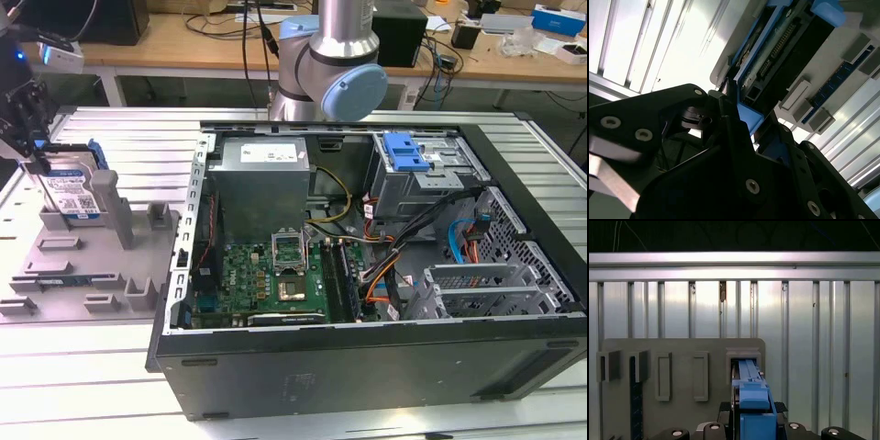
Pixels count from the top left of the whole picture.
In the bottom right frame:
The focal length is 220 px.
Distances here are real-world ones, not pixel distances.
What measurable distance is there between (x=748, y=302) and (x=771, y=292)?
0.033m

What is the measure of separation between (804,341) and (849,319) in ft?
0.217

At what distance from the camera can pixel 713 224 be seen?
1.102 metres

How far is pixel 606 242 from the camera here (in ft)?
3.702

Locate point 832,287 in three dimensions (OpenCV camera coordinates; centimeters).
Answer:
(12.8, -5.6, 28.0)

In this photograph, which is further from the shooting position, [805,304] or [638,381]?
[805,304]

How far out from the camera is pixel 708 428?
12.3 centimetres

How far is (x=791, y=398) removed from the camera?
0.285 m

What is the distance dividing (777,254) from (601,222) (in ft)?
4.032

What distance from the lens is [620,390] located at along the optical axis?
280 millimetres

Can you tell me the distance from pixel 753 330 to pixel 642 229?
110.9 cm

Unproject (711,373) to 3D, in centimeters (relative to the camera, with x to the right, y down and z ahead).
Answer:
(-2.9, 5.3, 27.3)

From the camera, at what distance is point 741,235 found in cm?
109.6

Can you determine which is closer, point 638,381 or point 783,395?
point 638,381

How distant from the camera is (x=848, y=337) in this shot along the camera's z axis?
0.282 meters

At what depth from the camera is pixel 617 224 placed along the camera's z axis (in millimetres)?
1127
